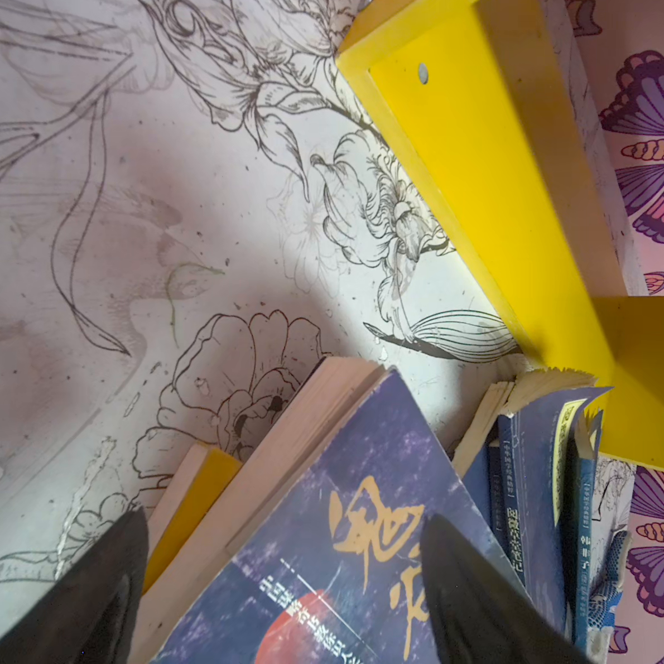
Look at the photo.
Quick one: is the dark book @ column 551, row 395 leftward of the tool tip?
Answer: No
How far does the arm still need to advance before the fingertips are even with the dark book @ column 551, row 395 (cm)? Round it.
Answer: I'd say 14 centimeters.
